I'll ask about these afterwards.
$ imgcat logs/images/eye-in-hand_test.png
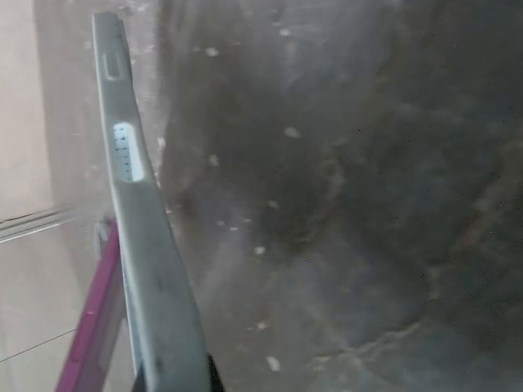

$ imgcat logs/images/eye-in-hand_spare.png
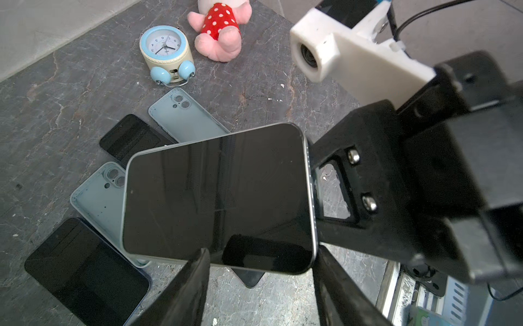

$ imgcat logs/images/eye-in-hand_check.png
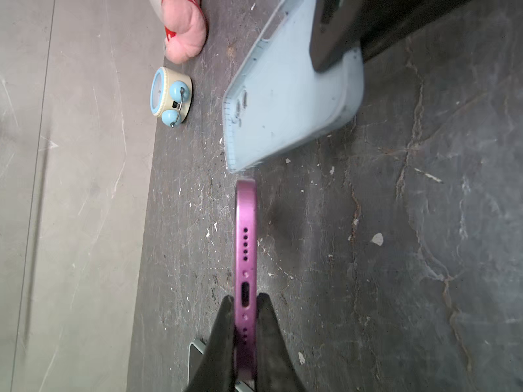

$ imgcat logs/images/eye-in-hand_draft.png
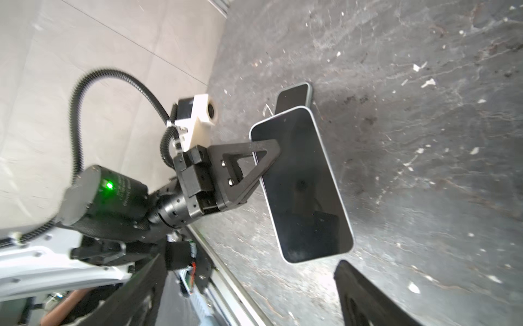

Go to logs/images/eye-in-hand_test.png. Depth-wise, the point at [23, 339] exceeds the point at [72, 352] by 602mm.
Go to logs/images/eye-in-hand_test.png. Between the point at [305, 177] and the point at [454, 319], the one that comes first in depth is the point at [454, 319].
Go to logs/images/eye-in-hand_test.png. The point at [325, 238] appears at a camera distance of 142mm.
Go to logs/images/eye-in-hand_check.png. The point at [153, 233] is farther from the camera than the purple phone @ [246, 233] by 421mm.
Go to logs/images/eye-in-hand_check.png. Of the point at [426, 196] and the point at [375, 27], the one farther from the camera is the point at [426, 196].
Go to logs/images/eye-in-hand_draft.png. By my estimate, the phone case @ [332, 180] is 184mm from the camera.
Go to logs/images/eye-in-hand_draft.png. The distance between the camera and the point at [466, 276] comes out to 158mm.
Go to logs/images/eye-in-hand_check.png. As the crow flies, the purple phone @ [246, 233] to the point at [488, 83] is 140mm.
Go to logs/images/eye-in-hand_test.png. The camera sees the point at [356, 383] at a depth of 151mm.
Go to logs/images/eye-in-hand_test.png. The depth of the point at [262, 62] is 140mm.
